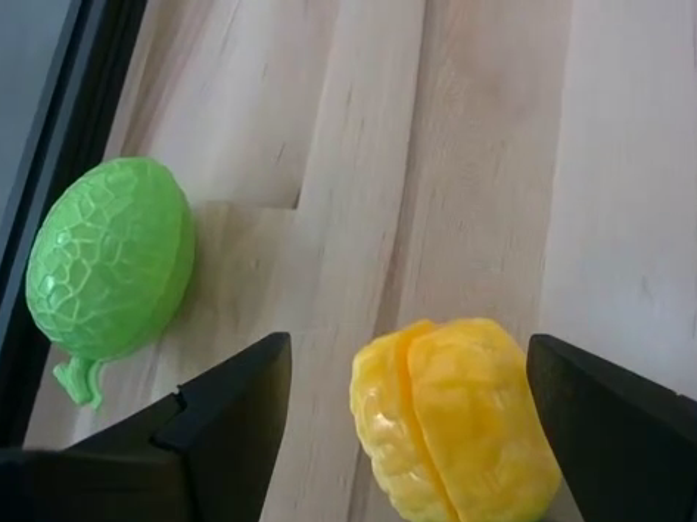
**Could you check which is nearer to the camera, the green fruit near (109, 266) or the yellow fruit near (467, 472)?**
It's the yellow fruit.

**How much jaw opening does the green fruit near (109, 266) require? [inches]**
I'd put it at 2.4 in.

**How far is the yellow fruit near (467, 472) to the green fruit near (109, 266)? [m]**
I get 0.116 m.

